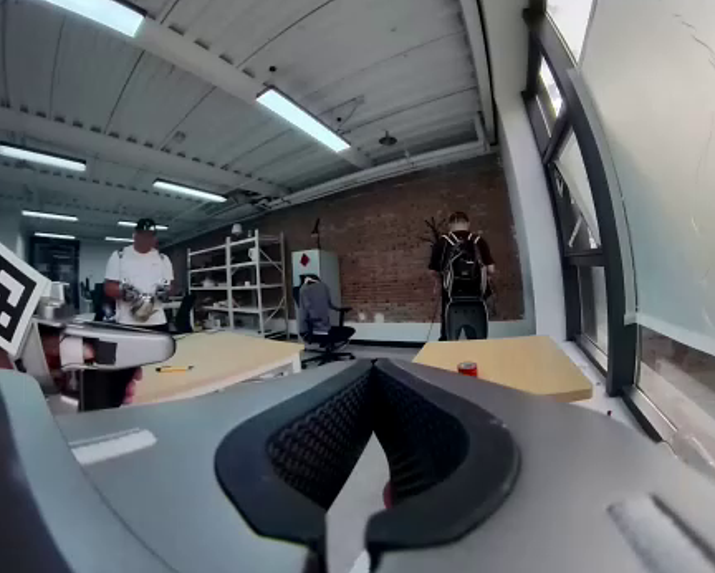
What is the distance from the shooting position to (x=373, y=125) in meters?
2.670

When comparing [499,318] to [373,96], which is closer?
[373,96]

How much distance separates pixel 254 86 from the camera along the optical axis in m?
1.669

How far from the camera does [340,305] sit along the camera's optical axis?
4.116 metres

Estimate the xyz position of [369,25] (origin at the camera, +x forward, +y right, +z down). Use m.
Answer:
(1.229, 0.066, -1.888)

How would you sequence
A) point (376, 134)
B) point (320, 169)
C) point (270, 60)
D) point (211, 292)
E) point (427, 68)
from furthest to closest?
point (211, 292) > point (320, 169) > point (376, 134) > point (427, 68) > point (270, 60)

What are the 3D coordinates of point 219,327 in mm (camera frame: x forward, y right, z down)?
(5428, -3143, 999)

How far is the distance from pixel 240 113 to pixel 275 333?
372.2 cm

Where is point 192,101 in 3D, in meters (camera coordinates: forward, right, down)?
(1.868, -1.737, -1.797)

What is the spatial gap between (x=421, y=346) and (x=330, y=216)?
2.602 m

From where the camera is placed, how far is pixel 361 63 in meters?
1.633

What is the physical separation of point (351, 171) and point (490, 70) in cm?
291.0

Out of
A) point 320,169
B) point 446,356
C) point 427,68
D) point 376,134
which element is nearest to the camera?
point 446,356

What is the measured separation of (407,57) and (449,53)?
37.4 centimetres

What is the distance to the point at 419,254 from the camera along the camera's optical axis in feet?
11.384

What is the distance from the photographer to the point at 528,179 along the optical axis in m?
1.701

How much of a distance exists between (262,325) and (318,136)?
3.300 meters

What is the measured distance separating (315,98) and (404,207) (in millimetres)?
1973

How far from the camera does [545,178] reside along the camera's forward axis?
64.16 inches

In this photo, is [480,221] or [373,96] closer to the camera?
[373,96]

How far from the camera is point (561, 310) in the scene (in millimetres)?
1700

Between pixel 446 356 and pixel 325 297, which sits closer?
pixel 446 356

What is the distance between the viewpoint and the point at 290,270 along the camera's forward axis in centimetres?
474.7
